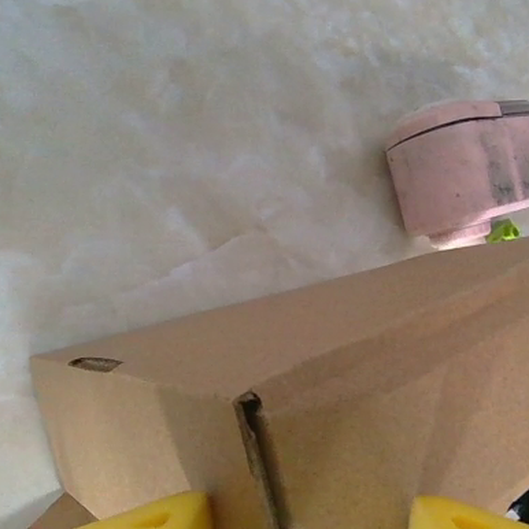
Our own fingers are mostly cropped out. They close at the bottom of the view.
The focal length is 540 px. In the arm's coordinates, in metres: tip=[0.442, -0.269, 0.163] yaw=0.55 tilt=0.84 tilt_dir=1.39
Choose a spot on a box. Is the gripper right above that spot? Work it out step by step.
Box: at (448, 374)
Going straight down, the gripper lands at: (312, 522)
Offset right in the image ≈ 0.023 m
Offset up in the image ≈ 0.026 m
Image right, in the arm's axes = (cos(yaw), sin(yaw)) = (cos(0.55), sin(0.55)) = (0.853, 0.523)
Image up, in the arm's axes = (-sin(yaw), cos(yaw)) = (-0.523, 0.853)
Move = offset right · image right + offset up · image up = 0.023 · (0.853, 0.523) + 0.026 · (-0.523, 0.853) = (0.006, 0.034) m
Goal = tip + move = (0.442, -0.269) + (0.006, 0.034) = (0.448, -0.235) m
Distance to move = √(0.006² + 0.034²) = 0.035 m
Lined up (within 0.02 m)? 0.035 ≥ 0.02, so no
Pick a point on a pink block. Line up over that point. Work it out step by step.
Pink block: at (468, 159)
Going straight down, the gripper lands at: (312, 522)
Offset right in the image ≈ 0.158 m
Offset up in the image ≈ 0.140 m
Image right, in the arm's axes = (cos(yaw), sin(yaw)) = (cos(0.55), sin(0.55)) = (0.853, 0.523)
Image up, in the arm's axes = (-sin(yaw), cos(yaw)) = (-0.523, 0.853)
Move = offset right · image right + offset up · image up = 0.158 · (0.853, 0.523) + 0.140 · (-0.523, 0.853) = (0.062, 0.202) m
Goal = tip + move = (0.442, -0.269) + (0.062, 0.202) = (0.504, -0.067) m
Distance to move = √(0.062² + 0.202²) = 0.211 m
Lined up already (within 0.02 m)? 0.211 ≥ 0.02, so no
